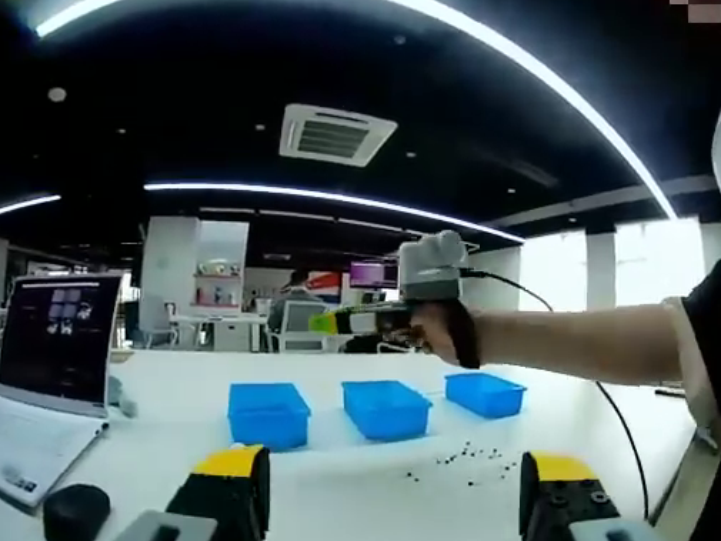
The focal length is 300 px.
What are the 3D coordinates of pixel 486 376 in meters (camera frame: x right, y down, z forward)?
(0.303, 0.250, 0.648)

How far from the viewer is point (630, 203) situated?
107.48 inches

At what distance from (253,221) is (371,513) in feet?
16.611

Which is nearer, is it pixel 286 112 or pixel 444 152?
pixel 286 112

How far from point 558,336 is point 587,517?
0.235 m

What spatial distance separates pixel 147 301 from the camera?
2909 mm

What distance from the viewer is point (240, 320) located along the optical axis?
10.128ft

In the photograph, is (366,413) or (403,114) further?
(403,114)

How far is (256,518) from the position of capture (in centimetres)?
6.4

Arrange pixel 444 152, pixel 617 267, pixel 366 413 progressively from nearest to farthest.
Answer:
pixel 366 413, pixel 444 152, pixel 617 267

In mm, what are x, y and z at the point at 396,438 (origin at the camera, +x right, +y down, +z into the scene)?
(52, 256, 406)

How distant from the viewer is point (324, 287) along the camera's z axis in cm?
490.2

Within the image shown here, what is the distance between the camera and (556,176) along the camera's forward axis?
2820mm

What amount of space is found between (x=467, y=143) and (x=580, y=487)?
9.959 ft

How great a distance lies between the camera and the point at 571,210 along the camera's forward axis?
3.309 metres

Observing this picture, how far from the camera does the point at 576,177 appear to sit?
2727 millimetres

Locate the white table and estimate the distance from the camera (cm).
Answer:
[366,531], 19.3 cm

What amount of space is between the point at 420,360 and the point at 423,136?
2242 millimetres
